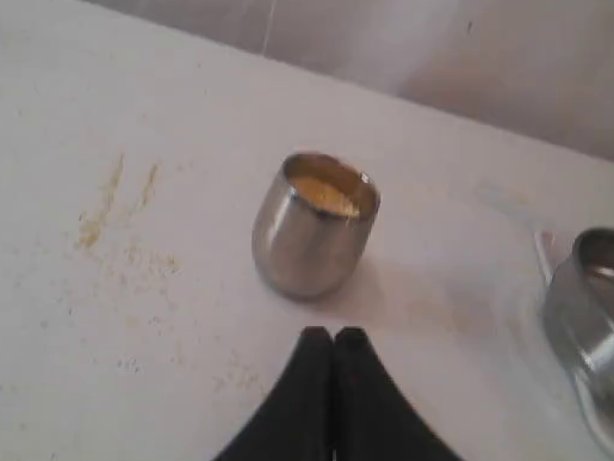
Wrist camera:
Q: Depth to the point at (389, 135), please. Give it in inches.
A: 25.2 in.
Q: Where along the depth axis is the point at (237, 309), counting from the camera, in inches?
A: 14.1 in.
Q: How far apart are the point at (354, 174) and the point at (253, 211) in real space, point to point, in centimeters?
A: 9.1 cm.
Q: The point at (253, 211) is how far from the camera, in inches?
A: 17.3 in.
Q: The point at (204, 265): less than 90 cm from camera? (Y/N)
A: Y.
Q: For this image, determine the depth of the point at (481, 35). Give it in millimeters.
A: 762 mm.
